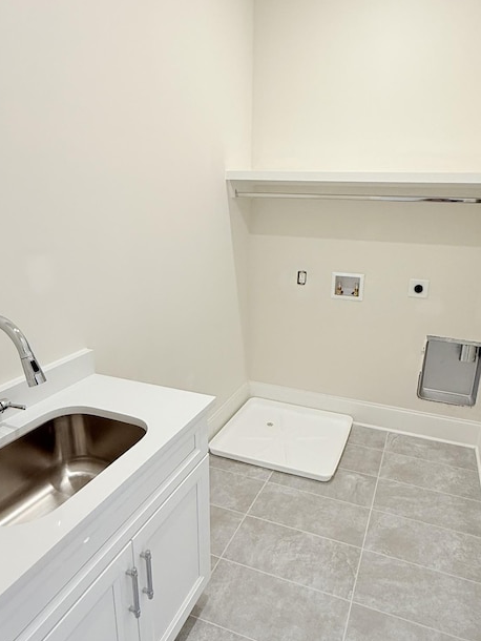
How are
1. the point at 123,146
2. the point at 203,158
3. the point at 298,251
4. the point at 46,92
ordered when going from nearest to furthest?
the point at 46,92 < the point at 123,146 < the point at 203,158 < the point at 298,251

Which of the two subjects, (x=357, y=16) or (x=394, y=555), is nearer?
(x=394, y=555)

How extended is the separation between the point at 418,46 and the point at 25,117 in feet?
6.45

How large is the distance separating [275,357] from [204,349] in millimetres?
746

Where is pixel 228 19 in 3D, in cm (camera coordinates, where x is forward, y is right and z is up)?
(220, -6, 152)

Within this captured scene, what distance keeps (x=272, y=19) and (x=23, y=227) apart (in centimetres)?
200

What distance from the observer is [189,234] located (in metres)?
2.12

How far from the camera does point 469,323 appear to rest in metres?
2.41

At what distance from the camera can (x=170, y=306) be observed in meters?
2.04

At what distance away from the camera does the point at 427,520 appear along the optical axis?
78.2 inches

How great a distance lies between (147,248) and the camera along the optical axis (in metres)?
1.83

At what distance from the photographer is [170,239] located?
1976 millimetres

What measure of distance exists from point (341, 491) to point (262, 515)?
1.46 feet

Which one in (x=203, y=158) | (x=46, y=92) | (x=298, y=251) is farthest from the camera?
(x=298, y=251)

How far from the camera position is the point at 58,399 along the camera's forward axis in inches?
55.7

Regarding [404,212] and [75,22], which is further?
[404,212]

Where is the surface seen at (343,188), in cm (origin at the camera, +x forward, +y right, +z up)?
(249, 60, 76)

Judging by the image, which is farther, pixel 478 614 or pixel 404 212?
pixel 404 212

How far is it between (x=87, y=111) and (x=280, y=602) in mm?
1860

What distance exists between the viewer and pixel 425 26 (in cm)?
215

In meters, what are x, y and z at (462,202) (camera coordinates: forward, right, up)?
(2.15, 1.13, 0.60)

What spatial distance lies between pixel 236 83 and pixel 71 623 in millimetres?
2440

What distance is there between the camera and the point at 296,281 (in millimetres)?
2781
